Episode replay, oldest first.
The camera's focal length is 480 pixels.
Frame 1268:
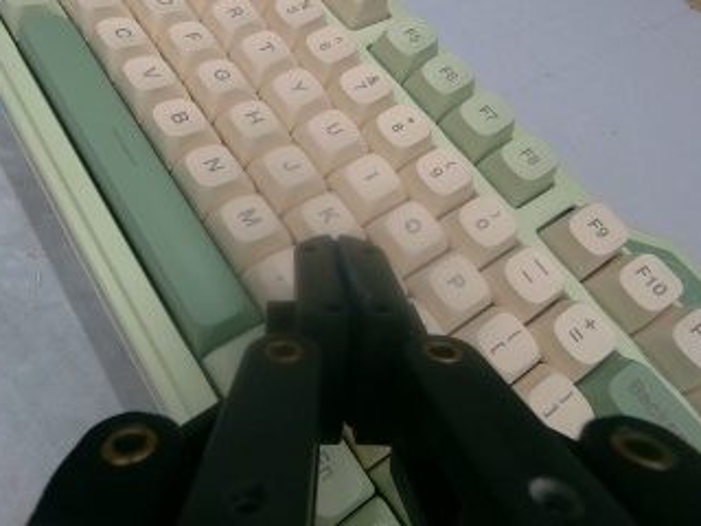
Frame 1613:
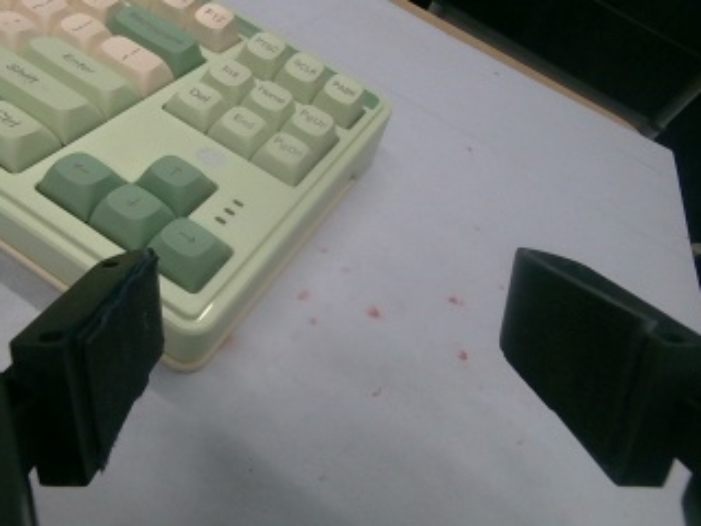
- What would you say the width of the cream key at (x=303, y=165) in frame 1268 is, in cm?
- around 1.6 centimetres
